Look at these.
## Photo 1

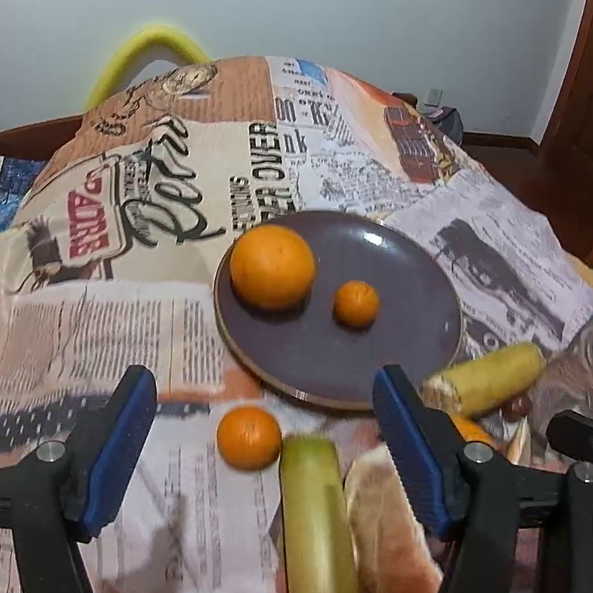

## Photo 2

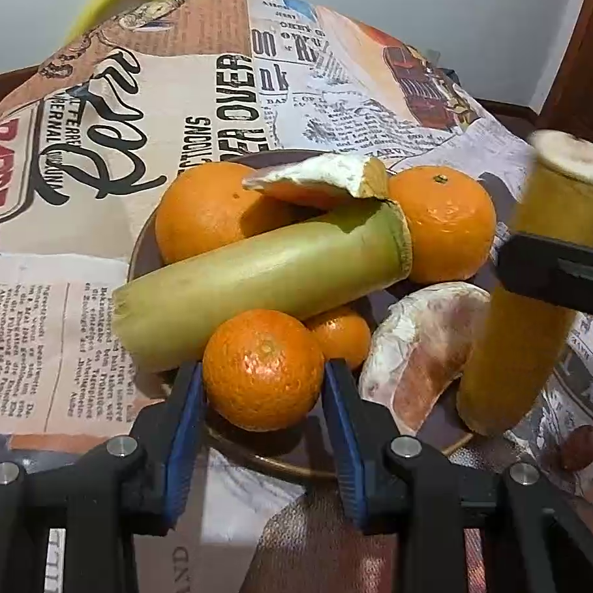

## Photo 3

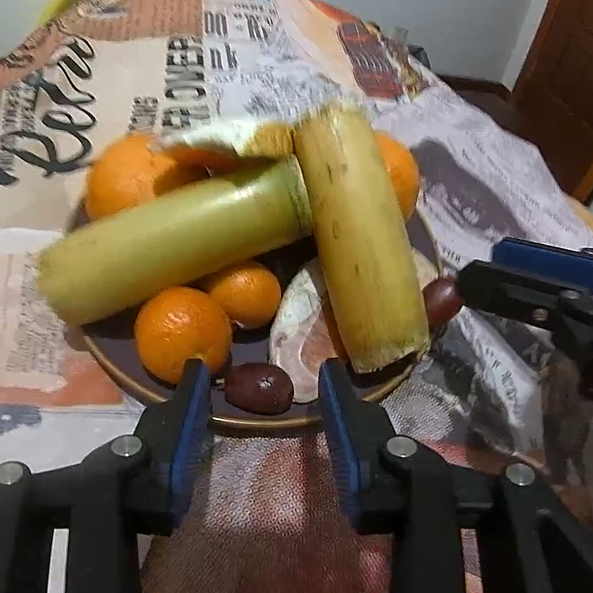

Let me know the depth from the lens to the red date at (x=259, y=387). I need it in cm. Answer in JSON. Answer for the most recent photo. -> {"result_cm": 14.2}
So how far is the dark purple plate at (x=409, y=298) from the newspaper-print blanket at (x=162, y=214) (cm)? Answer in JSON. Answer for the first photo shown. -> {"result_cm": 25.0}
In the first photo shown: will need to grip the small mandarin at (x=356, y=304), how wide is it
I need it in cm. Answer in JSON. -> {"result_cm": 3.5}
